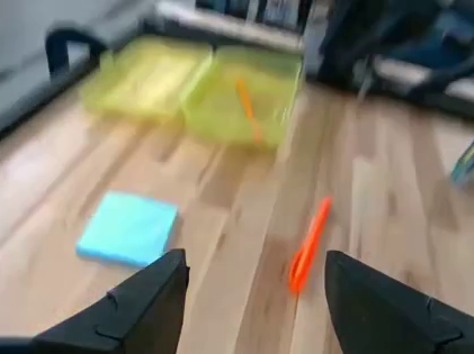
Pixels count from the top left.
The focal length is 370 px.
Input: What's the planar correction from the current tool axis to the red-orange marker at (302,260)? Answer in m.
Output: You'd move 0.061 metres to the right and 0.117 metres down.
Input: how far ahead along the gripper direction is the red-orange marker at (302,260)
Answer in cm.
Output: 22.1 centimetres along the approach axis.
